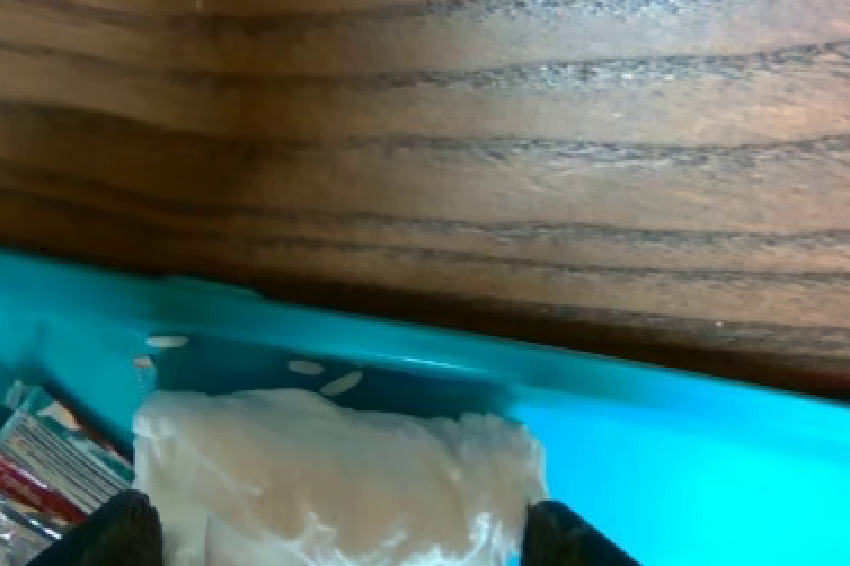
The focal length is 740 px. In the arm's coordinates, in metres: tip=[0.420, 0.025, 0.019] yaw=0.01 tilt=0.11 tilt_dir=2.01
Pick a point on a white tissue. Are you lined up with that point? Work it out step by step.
White tissue: at (343, 513)
Where the gripper would land: (336, 528)
Gap right in the image ~ 0.001 m
Gap up in the image ~ 0.003 m
Image right, in the arm's axes = (cos(yaw), sin(yaw)) = (cos(0.01), sin(0.01)) = (1.000, 0.010)
Image up, in the arm's axes = (-sin(yaw), cos(yaw)) = (-0.010, 1.000)
Move = gap right * image right + gap up * image up = 0.001 * (1.000, 0.010) + 0.003 * (-0.010, 1.000) = (0.001, 0.003) m
New position = tip + move = (0.420, 0.025) + (0.001, 0.003) = (0.421, 0.028) m
Length of the move = sqrt(0.001**2 + 0.003**2) = 0.003 m
Lined up (within 0.02 m)? 0.003 < 0.02, so yes
